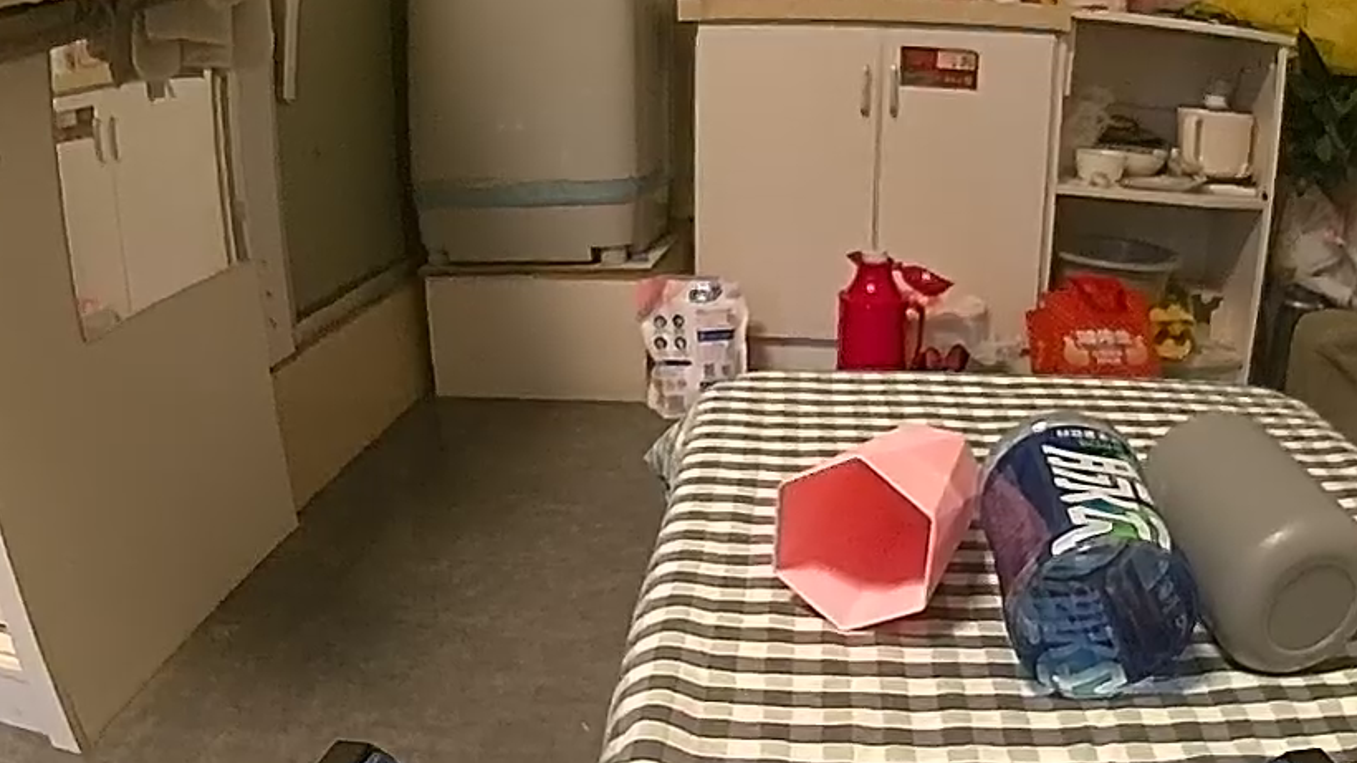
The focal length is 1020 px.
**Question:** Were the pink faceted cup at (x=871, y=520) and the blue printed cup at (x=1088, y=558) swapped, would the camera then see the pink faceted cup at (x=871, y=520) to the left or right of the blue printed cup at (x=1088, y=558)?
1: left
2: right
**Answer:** 2

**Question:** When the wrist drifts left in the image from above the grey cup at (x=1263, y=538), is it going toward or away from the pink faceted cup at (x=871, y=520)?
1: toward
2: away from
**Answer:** 1

